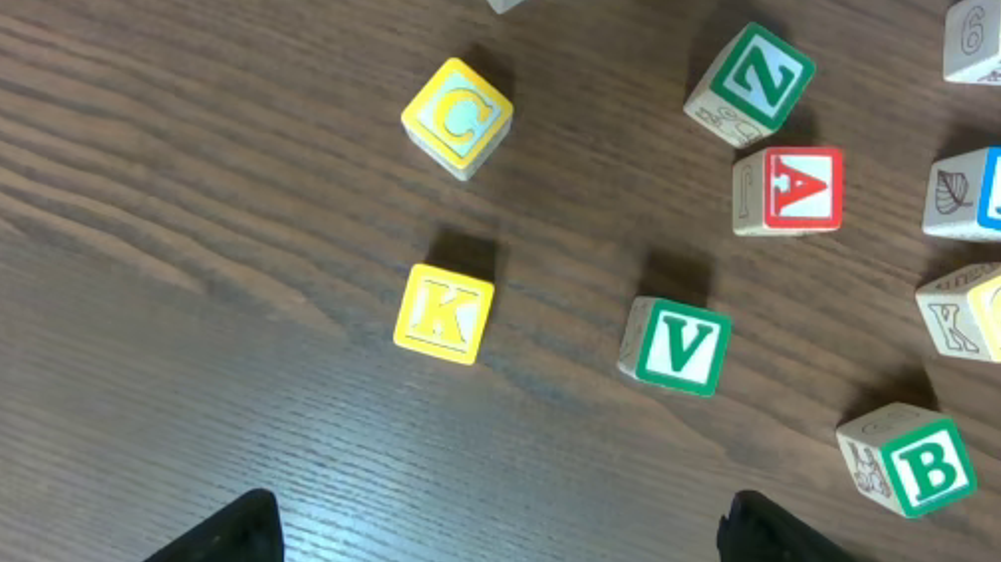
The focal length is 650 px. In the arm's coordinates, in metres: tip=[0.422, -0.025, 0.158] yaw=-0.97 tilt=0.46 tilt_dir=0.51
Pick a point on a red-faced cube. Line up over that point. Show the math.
Red-faced cube: at (791, 179)
Where the gripper would land: (474, 387)
Error right in the picture ≈ 0.112 m
Error up in the picture ≈ 0.080 m
Picture right, in the arm's axes = (cos(yaw), sin(yaw)) = (cos(-0.97), sin(-0.97)) = (0.565, -0.825)
Picture up, in the arm's axes = (-sin(yaw), cos(yaw)) = (0.825, 0.565)
Move = error right × picture right + error up × picture up = 0.112 × (0.565, -0.825) + 0.080 × (0.825, 0.565) = (0.129, -0.047) m
New position = tip + move = (0.422, -0.025) + (0.129, -0.047) = (0.551, -0.072) m
Length of the move = √(0.129² + (-0.047)²) = 0.137 m
Lined up before the move (within 0.02 m)? 0.137 ≥ 0.02, so no
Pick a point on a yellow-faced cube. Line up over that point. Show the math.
Yellow-faced cube: at (459, 112)
Where the gripper would land: (474, 387)
Error right in the picture ≈ -0.007 m
Error up in the picture ≈ 0.101 m
Picture right, in the arm's axes = (cos(yaw), sin(yaw)) = (cos(-0.97), sin(-0.97)) = (0.565, -0.825)
Picture up, in the arm's axes = (-sin(yaw), cos(yaw)) = (0.825, 0.565)
Move = error right × picture right + error up × picture up = -0.007 × (0.565, -0.825) + 0.101 × (0.825, 0.565) = (0.079, 0.063) m
New position = tip + move = (0.422, -0.025) + (0.079, 0.063) = (0.501, 0.038) m
Length of the move = √(0.079² + 0.063²) = 0.101 m
Lined up before the move (within 0.02 m)? 0.101 ≥ 0.02, so no
